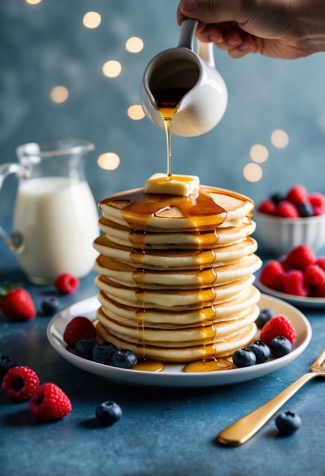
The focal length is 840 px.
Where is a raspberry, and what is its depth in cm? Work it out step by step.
Pixel: (49, 402)
Edge pixels: (30, 400), (70, 405)
Size in pixels = sqrt((70 - 30)^2 + (405 - 400)^2) = 40 px
True size ≈ 2.7 cm
Depth = focal length * true size / size in pixels = 840 * 2.7 / 40 = 56.7 cm
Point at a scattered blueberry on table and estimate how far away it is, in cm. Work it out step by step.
Pixel: (287, 422)
Edge pixels: (275, 423), (300, 421)
Size in pixels = sqrt((300 - 275)^2 + (423 - 421)^2) = 25 px
True size ≈ 1.7 cm
Depth = focal length * true size / size in pixels = 840 * 1.7 / 25 = 57.1 cm
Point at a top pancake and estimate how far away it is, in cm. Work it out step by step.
Pixel: (176, 210)
Edge pixels: (102, 210), (252, 208)
Size in pixels = sqrt((252 - 102)^2 + (210 - 208)^2) = 150 px
True size ≈ 11.1 cm
Depth = focal length * true size / size in pixels = 840 * 11.1 / 150 = 62.2 cm
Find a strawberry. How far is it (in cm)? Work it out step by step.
Pixel: (278, 329)
Edge pixels: (260, 332), (294, 327)
Size in pixels = sqrt((294 - 260)^2 + (332 - 327)^2) = 34 px
True size ≈ 2.6 cm
Depth = focal length * true size / size in pixels = 840 * 2.6 / 34 = 64.2 cm
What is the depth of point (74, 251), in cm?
84.7
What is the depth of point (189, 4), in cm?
66.8
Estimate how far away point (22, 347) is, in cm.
70.0
